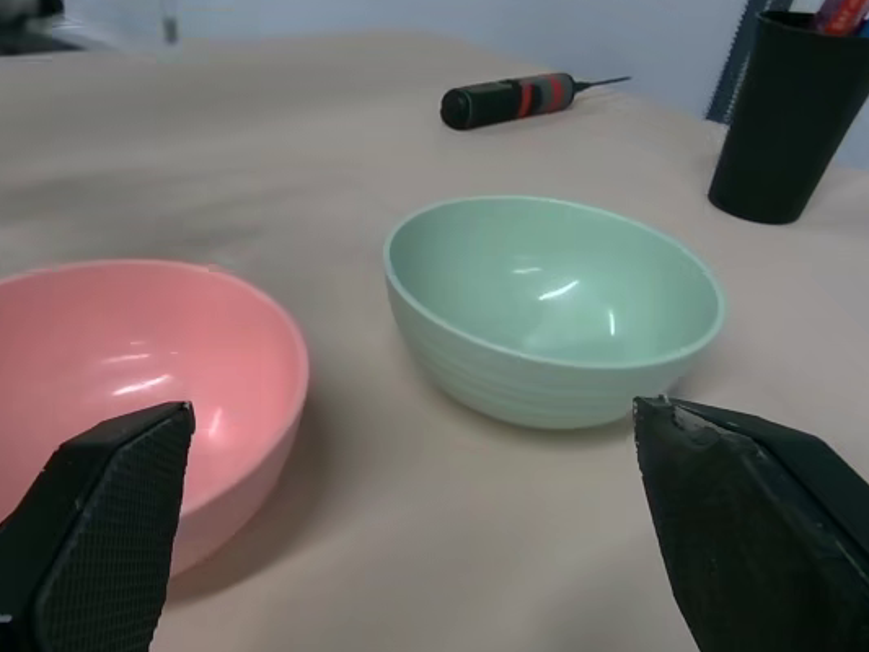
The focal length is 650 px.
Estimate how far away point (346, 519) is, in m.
0.214
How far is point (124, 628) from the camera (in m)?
0.072
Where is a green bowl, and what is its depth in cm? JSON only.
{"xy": [548, 310], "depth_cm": 30.4}
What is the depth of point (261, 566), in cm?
19.7
